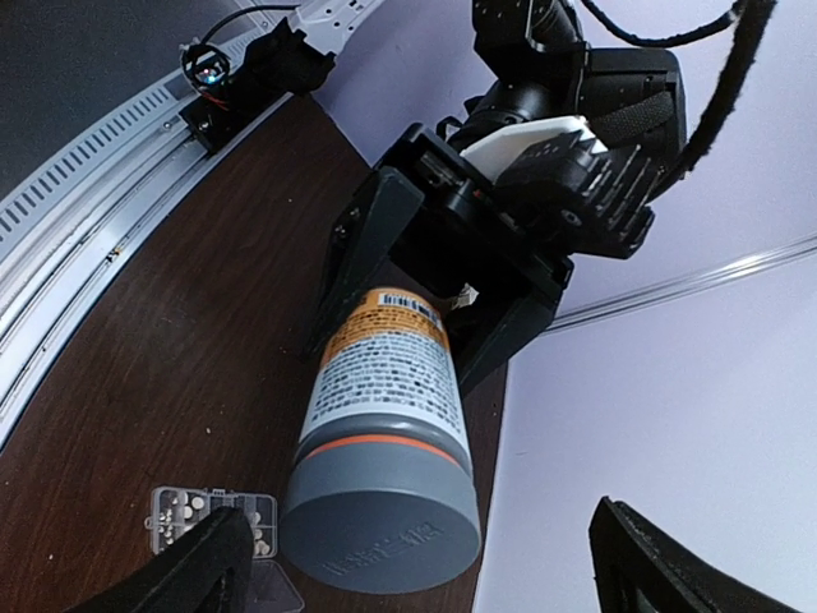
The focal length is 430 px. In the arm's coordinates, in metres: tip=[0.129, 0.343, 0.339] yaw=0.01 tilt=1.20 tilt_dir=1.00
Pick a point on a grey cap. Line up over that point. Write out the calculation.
Grey cap: pixel (381, 516)
Going straight down, the gripper lands at: (421, 535)
Error right in the picture ≈ -0.011 m
Error up in the picture ≈ 0.005 m
Picture right, in the arm's axes = (cos(yaw), sin(yaw)) = (cos(0.01), sin(0.01)) = (1.000, 0.010)
Picture up, in the arm's axes = (-sin(yaw), cos(yaw)) = (-0.010, 1.000)
Move = error right * picture right + error up * picture up = -0.011 * (1.000, 0.010) + 0.005 * (-0.010, 1.000) = (-0.011, 0.005) m
Goal = tip + move = (0.129, 0.343) + (-0.011, 0.005) = (0.118, 0.348) m
Distance to move = sqrt((-0.011)^2 + 0.005^2) = 0.012 m
Lined up before moving (within 0.02 m)? 0.012 < 0.02, so yes
